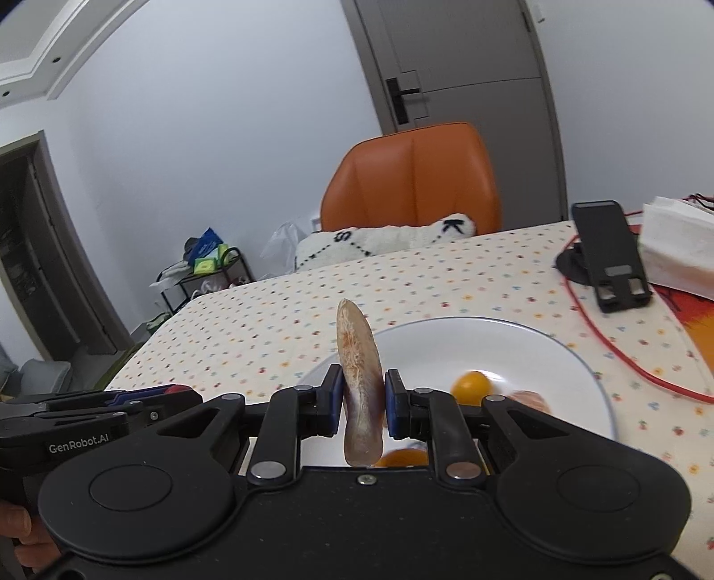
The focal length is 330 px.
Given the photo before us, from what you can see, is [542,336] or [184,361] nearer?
[542,336]

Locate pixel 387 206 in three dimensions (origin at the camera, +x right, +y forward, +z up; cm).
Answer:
(5.1, 81.9, 22.3)

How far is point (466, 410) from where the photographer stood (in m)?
0.09

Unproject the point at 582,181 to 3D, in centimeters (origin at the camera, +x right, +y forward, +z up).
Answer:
(99.1, 124.0, 52.4)

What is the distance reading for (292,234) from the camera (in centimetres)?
162.6

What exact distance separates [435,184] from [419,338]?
567mm

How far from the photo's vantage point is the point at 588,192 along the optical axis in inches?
47.01

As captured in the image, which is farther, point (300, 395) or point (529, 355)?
point (529, 355)

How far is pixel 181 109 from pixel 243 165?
0.57 meters

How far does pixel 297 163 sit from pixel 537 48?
1389mm

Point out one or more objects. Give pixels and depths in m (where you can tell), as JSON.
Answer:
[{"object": "white tissue pack", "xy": [673, 254]}, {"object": "white plate", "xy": [570, 362], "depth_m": 0.174}, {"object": "red cable", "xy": [607, 343]}, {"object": "black phone stand", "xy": [612, 258], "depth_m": 0.255}, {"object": "peeled citrus segment", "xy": [360, 383], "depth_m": 0.124}, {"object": "round yellow-orange fruit", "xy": [472, 386], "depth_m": 0.203}]

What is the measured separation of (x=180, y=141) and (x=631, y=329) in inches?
85.47

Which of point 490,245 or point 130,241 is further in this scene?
point 130,241

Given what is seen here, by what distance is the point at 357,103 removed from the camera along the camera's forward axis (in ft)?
4.73

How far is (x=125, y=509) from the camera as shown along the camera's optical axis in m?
0.04

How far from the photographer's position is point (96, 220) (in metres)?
1.98

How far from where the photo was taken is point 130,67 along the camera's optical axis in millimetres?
1358

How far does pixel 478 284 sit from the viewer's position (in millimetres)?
347
